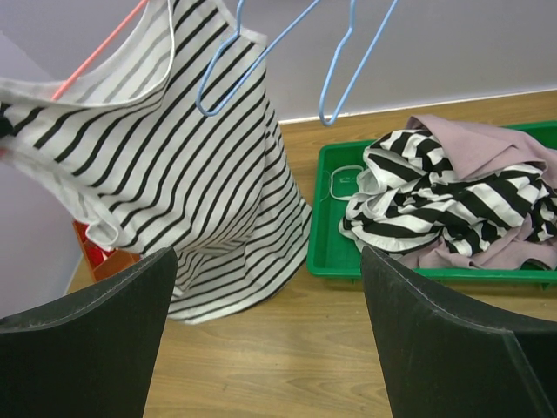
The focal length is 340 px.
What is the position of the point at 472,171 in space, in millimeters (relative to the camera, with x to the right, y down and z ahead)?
(261, -54, 463)

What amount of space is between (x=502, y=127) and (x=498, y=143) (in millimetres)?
69

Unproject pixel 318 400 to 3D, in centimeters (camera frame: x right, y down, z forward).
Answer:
(5.2, 26.3, 47.1)

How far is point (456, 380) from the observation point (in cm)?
6.9

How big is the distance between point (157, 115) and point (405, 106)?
52.5 centimetres

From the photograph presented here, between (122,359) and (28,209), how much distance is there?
0.78 metres

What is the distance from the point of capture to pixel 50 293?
2.449 ft

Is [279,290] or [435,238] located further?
[279,290]

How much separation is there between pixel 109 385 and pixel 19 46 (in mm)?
893

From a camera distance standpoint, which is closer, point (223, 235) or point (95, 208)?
point (95, 208)

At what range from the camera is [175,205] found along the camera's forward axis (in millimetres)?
367

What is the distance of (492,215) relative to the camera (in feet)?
1.44

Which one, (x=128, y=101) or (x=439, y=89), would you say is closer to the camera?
(x=128, y=101)

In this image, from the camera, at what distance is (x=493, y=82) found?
615 mm

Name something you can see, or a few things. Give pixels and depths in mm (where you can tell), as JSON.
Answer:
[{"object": "hanger", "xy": [96, 54]}, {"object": "table", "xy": [270, 340], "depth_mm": 535}]

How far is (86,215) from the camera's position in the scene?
0.32 m

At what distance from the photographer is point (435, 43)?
0.57 m

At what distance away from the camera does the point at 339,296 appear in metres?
0.53
